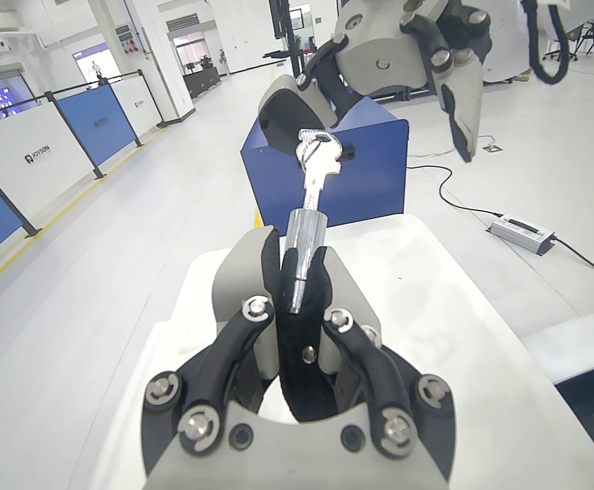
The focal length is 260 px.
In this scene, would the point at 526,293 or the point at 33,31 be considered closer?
the point at 526,293

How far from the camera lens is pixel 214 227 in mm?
2032

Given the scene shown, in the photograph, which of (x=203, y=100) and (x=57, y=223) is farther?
(x=203, y=100)

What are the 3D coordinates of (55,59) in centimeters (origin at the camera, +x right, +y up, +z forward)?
(-448.4, 345.2, 454.7)

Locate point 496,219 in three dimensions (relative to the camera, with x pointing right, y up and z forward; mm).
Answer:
(1093, 140, 1397)

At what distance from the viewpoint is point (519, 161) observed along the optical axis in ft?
6.463

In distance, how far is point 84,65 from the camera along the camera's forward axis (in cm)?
476.5

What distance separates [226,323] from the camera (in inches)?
3.65

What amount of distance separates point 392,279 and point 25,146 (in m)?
4.193

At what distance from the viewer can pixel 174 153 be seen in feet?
13.355

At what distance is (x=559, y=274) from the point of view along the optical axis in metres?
1.126

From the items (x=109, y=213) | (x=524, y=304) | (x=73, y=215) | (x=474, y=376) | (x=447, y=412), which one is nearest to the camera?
(x=447, y=412)

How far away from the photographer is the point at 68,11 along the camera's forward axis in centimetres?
426.4

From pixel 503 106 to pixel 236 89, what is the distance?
5587 millimetres

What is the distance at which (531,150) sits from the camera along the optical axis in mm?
2066

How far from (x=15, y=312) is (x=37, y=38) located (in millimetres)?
5532

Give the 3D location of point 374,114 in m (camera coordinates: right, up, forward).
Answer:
(0.201, 0.339, 0.681)

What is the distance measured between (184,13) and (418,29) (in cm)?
801.8

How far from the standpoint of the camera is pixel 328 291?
10.4 cm

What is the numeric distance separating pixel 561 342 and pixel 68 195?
500.7cm

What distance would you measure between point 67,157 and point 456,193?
178.85 inches

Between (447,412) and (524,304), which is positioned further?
(524,304)

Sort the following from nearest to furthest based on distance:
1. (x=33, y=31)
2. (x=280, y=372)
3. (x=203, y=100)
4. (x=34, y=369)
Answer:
(x=280, y=372), (x=34, y=369), (x=33, y=31), (x=203, y=100)
